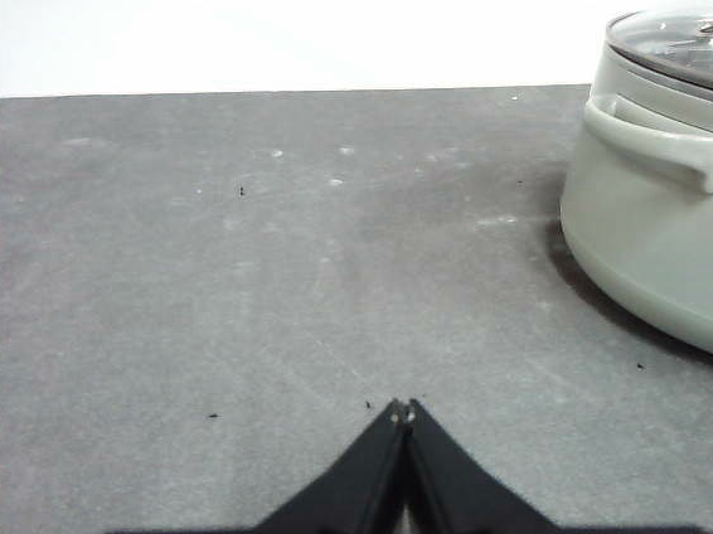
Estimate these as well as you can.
The gripper's remaining advance to be level with the pot at 697,241 is 0.14 m.
The horizontal and vertical correction to target the pot at 697,241 is 0.14 m to the right and 0.01 m up.
